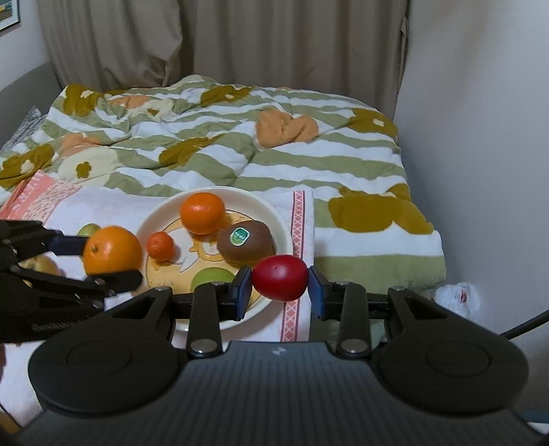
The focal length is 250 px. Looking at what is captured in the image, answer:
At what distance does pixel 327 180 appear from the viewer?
67.9 cm

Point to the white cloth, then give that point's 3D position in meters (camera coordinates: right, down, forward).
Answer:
(103, 202), at (-0.307, -0.015, 0.377)

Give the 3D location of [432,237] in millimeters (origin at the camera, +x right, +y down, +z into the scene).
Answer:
(305, 52, 435)

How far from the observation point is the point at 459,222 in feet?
2.032

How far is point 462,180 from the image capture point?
607mm

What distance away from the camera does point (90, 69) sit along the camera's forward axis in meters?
1.091

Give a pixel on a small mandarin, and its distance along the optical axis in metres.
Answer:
(160, 246), 0.278 metres

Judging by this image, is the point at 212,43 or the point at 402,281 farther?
the point at 212,43

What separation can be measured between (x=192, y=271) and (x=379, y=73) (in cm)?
131.9

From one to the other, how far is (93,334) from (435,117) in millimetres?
1009

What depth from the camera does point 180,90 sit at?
1076 mm

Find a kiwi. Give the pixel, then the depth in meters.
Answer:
(247, 244), 0.272 meters

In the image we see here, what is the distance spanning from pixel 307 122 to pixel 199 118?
0.416m

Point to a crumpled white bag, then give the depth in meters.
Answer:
[456,298], 0.518 meters

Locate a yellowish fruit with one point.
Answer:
[39,266]

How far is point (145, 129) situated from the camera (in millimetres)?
839

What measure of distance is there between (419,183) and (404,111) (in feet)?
1.235

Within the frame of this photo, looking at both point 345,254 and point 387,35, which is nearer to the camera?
point 345,254

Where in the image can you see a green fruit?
(211, 279)

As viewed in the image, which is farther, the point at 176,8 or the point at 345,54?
the point at 345,54

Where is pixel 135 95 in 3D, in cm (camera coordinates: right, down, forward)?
(-66.7, -54.2, 98.0)

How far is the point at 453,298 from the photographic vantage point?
0.522 m

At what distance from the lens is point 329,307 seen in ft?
0.322
